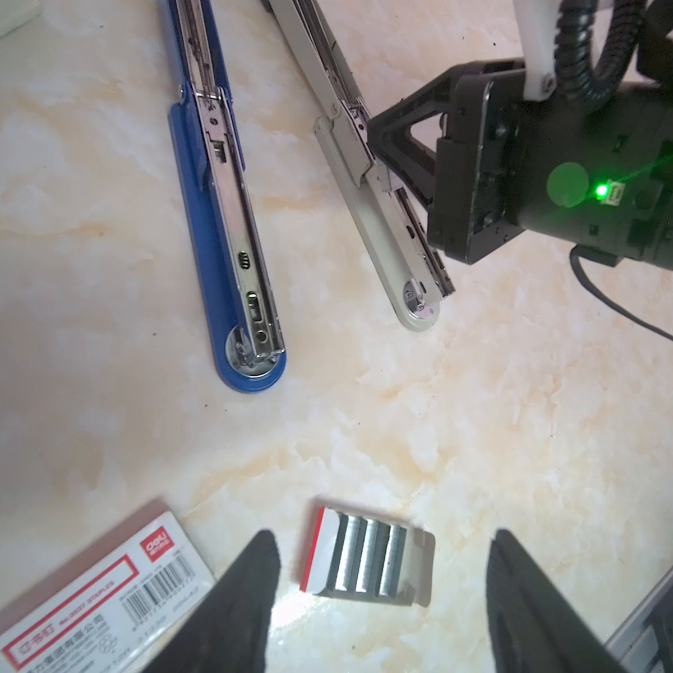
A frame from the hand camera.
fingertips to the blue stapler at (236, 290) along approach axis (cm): 11.8
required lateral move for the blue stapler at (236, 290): left
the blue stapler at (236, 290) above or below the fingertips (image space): above
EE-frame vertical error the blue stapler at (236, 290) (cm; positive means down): -2.1
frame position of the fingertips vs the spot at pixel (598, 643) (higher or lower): higher
